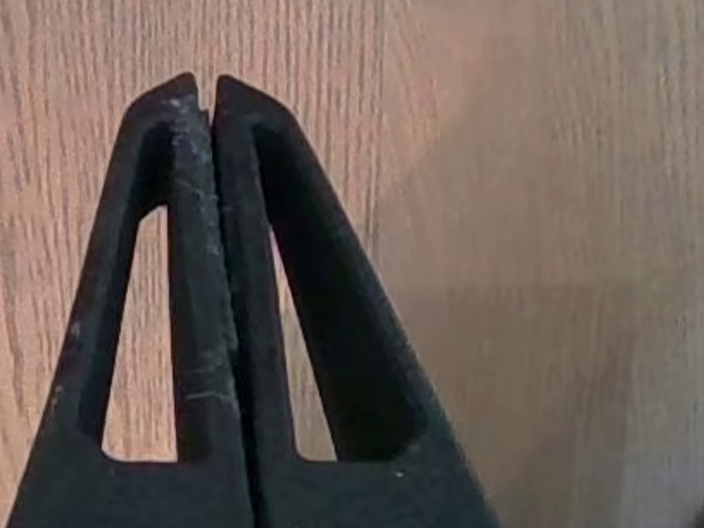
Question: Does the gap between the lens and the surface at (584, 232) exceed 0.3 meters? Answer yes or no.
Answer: Yes.

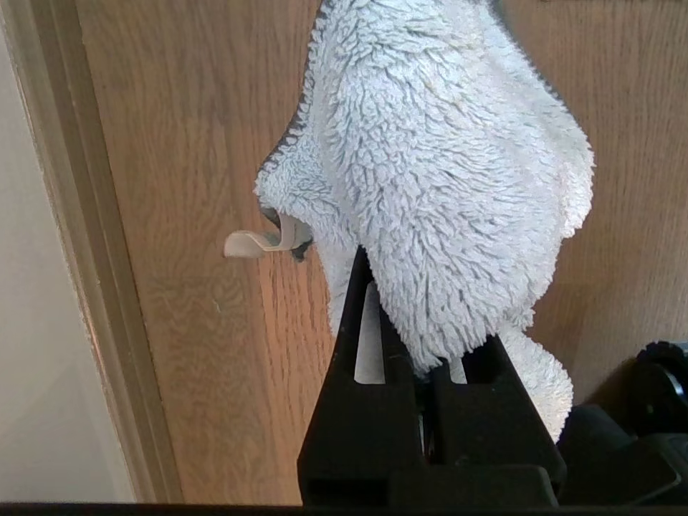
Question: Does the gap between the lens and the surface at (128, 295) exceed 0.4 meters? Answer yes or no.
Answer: Yes.

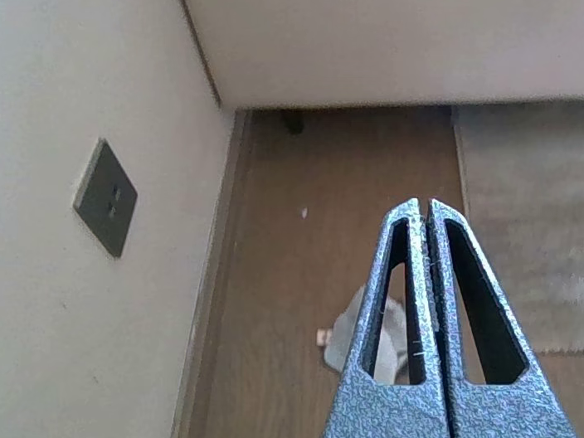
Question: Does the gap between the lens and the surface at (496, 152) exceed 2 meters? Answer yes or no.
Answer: No.

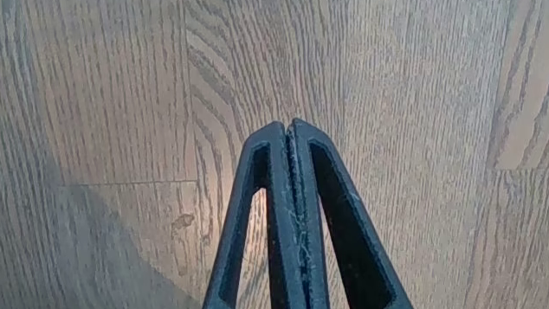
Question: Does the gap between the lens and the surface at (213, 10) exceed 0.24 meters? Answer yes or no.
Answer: Yes.

